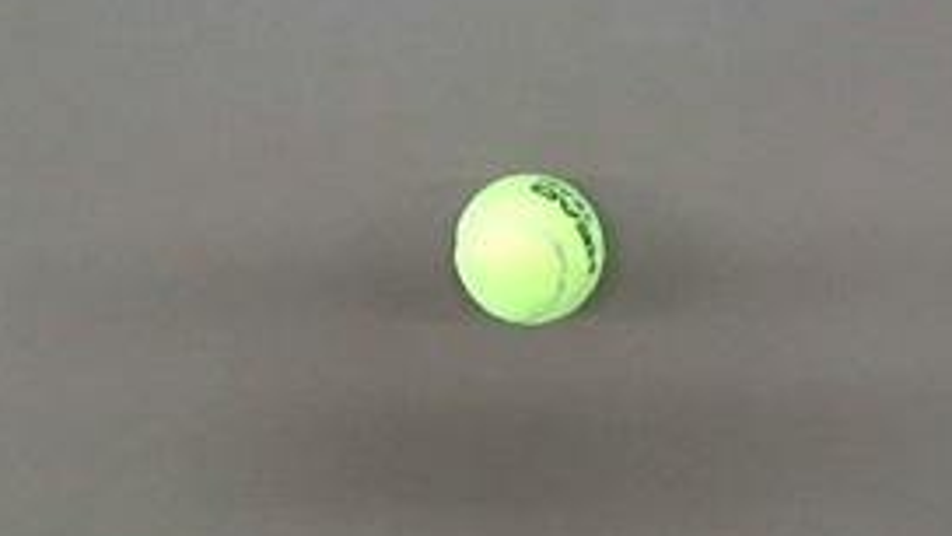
Quick check: width of the yellow-green tennis ball?
A: 0.07 meters
B: 0.10 meters
Answer:
A: 0.07 meters
